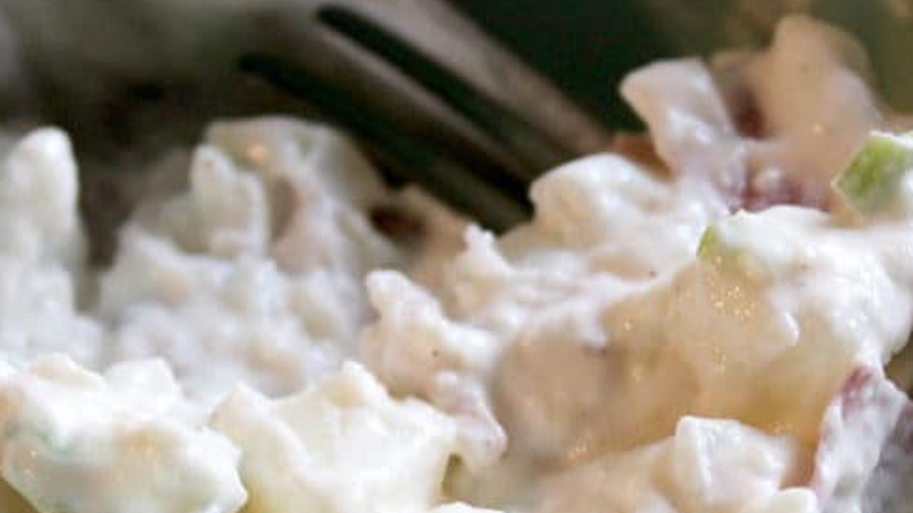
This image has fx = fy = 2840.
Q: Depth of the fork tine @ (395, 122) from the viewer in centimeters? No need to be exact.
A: 22 cm.
